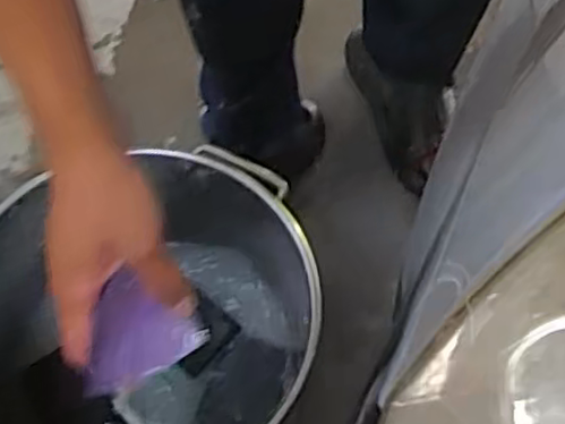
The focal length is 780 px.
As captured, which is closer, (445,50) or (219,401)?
(219,401)

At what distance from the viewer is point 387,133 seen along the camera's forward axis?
106.4 cm

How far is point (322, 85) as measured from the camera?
4.107 ft

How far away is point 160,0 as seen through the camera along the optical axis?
1.225 metres

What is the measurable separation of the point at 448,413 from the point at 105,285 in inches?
9.03

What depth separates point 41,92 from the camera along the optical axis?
397 millimetres

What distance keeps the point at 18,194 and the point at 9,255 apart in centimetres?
5.5

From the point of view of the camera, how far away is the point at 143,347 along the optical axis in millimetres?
456

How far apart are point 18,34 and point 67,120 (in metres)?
0.049

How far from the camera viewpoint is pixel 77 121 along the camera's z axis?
40.4 cm

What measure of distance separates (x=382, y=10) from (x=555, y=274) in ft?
2.489

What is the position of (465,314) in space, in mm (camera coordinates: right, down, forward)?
(61, 34, 264)

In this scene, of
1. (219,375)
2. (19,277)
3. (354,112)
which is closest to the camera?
(19,277)

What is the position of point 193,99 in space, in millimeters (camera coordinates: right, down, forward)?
(-144, -181, 1256)

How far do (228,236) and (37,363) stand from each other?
0.739 feet

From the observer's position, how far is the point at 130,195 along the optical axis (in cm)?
42.8

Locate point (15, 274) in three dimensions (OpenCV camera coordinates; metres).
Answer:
(-0.240, 0.057, 0.695)

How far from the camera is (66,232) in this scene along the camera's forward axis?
417mm

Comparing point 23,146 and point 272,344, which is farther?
point 23,146

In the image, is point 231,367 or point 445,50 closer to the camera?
point 231,367

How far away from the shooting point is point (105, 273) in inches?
17.27

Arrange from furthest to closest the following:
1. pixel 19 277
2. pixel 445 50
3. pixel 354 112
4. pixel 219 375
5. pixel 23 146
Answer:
pixel 354 112 → pixel 23 146 → pixel 445 50 → pixel 219 375 → pixel 19 277

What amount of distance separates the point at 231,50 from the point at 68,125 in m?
0.413
